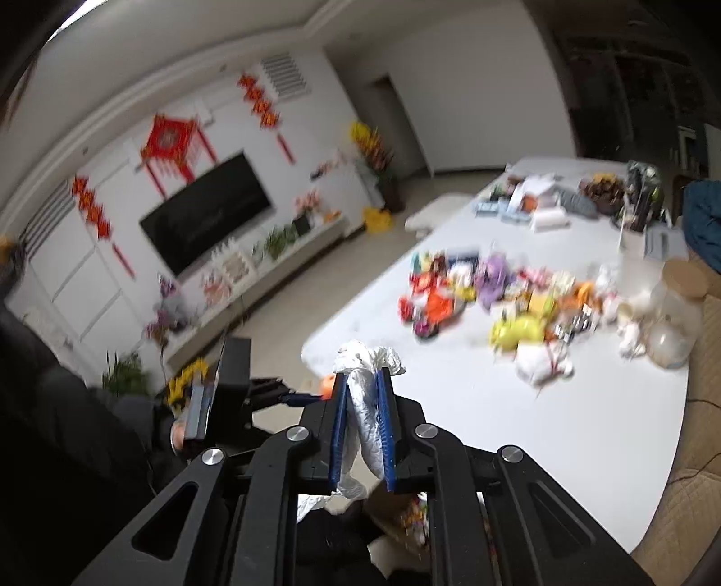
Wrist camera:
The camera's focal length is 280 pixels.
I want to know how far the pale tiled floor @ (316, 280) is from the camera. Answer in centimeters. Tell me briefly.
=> Looking through the camera, the pale tiled floor @ (316, 280) is about 268.7 centimeters away.
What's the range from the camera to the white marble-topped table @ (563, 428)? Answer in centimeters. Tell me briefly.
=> The estimated depth of the white marble-topped table @ (563, 428) from the camera is 27.2 centimeters.
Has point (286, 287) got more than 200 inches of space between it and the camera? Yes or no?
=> no
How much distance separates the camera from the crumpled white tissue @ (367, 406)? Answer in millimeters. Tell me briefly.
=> The crumpled white tissue @ (367, 406) sits 117 millimeters from the camera.
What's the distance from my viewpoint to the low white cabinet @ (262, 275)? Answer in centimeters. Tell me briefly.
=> Seen from the camera, the low white cabinet @ (262, 275) lies at a depth of 255.4 centimeters.
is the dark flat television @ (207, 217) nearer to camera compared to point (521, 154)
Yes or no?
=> yes
